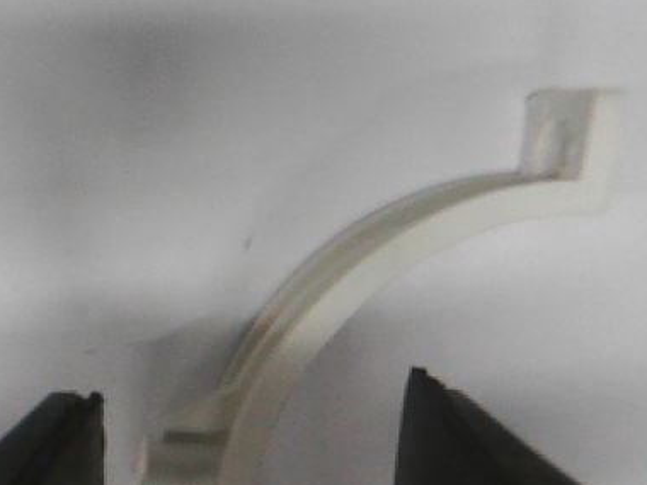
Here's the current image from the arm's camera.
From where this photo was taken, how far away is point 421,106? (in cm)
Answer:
16.1 cm
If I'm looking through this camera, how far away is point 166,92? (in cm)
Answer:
14.6 cm
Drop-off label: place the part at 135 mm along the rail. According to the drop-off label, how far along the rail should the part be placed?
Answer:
The part should be placed at 135 mm along the rail.
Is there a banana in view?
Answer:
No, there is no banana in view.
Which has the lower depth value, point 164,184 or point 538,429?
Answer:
point 164,184
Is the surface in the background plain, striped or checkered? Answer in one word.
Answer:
Plain
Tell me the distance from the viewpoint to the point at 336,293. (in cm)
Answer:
14.0 cm
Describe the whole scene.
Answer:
A curved, off-white piece with a squared-off end lies on a pale, plain surface. Two dark, blurry gripper tips show at the bottom edge of the photo.
